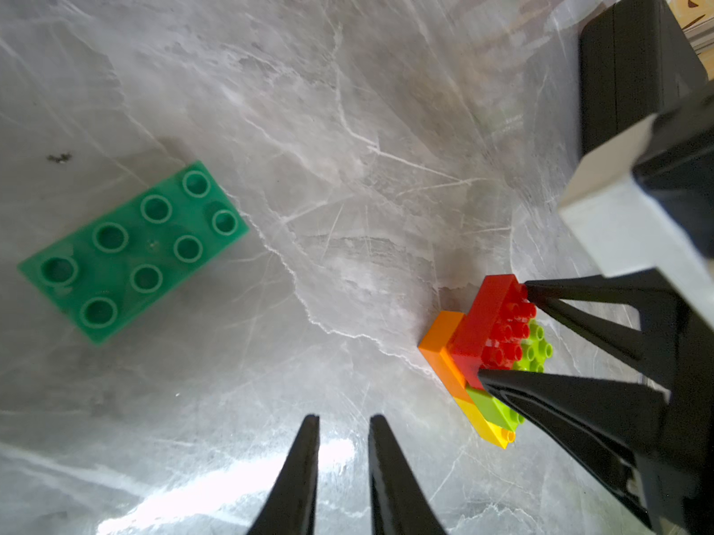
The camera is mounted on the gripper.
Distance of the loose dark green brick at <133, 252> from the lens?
99mm
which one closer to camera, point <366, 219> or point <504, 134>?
point <366, 219>
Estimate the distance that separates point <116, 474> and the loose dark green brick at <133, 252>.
81mm
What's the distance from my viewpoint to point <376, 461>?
77mm
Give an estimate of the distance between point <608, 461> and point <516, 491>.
156mm
